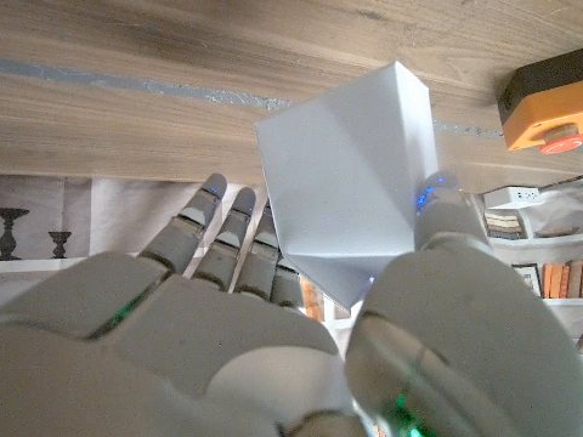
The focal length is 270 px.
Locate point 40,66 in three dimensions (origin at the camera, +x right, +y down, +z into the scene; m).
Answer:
(-0.219, -0.123, 0.236)

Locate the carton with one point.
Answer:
(351,182)

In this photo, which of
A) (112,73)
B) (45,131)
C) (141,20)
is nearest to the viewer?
(141,20)

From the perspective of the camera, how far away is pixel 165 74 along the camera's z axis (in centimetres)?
26.2

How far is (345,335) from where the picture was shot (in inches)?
22.02

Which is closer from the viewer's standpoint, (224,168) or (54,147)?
(54,147)

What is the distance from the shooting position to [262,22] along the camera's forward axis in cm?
22.2

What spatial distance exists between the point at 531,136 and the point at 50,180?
68.6 centimetres

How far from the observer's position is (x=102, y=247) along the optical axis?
45.4 centimetres

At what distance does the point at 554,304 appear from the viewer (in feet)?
2.635

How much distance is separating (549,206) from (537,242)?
104 millimetres

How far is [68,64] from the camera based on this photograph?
0.782 ft

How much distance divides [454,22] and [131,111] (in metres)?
0.329

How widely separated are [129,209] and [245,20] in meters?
0.390

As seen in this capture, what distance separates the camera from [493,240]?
80.2cm

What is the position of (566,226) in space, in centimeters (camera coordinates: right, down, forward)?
(80.3, 2.3, 81.6)

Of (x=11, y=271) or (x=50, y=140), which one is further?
(x=11, y=271)

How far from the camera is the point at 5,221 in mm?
411
